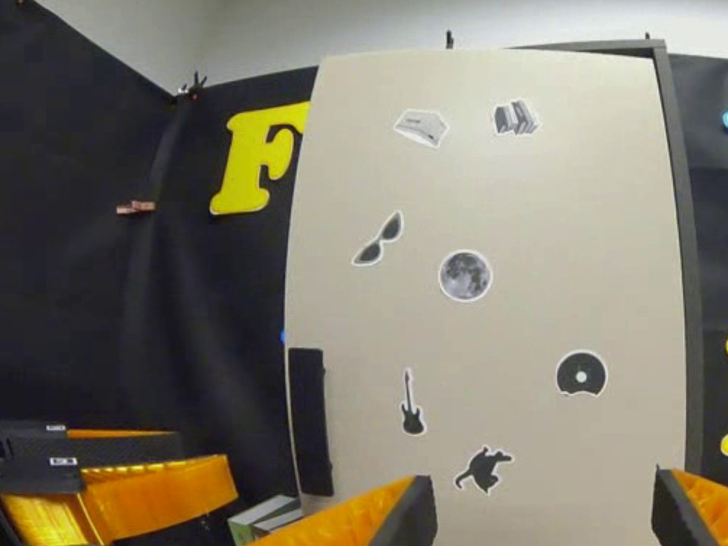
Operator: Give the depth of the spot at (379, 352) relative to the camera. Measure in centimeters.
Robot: 44.3 cm.
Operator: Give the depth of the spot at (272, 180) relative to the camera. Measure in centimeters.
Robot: 109.8 cm.
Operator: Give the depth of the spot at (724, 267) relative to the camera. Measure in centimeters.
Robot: 68.2 cm.
